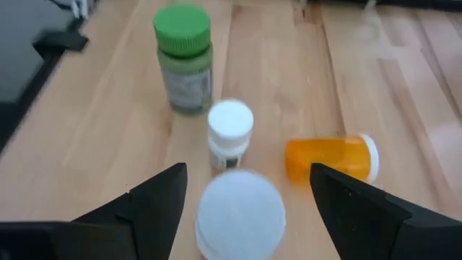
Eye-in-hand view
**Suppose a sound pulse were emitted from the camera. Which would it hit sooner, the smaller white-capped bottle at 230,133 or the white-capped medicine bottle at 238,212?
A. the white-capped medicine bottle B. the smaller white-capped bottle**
A

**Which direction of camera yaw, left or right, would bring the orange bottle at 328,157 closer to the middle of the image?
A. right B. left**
A

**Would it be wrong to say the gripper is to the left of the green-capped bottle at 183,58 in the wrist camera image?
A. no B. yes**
B

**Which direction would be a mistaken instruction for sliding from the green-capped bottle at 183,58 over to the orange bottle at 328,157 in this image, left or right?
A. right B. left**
B

